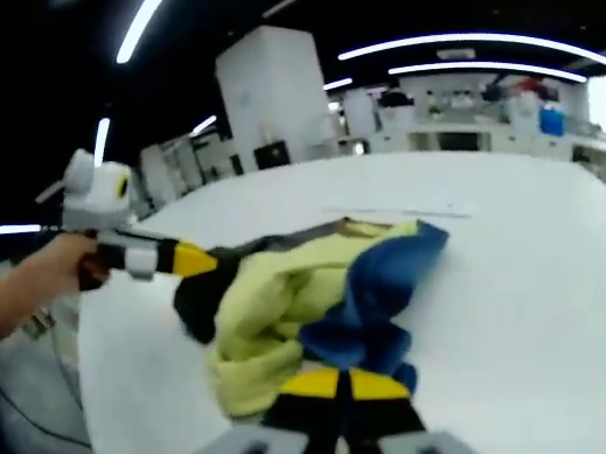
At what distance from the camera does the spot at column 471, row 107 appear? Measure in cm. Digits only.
412
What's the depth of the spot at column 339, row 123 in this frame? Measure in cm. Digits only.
257
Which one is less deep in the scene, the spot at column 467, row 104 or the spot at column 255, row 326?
spot at column 255, row 326
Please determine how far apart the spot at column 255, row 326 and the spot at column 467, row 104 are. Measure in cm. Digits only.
622
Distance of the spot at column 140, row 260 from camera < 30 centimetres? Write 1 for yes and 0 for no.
1
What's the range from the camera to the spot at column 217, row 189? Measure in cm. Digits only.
139
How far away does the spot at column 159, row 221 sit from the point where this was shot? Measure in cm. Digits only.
117
